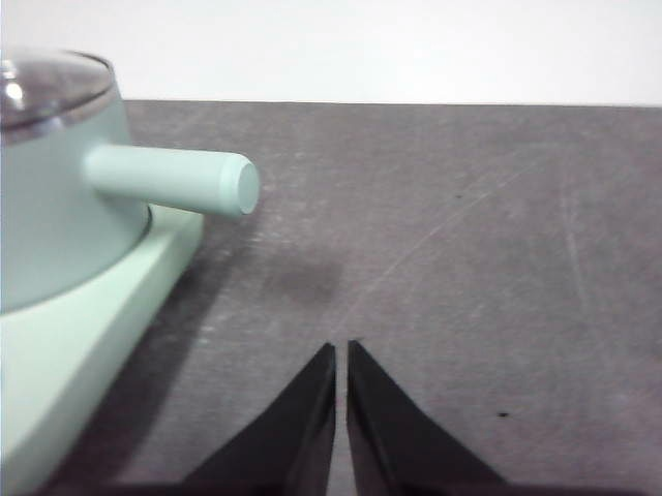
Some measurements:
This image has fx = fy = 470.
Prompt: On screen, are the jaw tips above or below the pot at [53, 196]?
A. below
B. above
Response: A

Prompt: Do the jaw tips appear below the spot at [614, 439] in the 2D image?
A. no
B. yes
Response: A

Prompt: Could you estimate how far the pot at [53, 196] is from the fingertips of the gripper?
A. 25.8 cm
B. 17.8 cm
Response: B

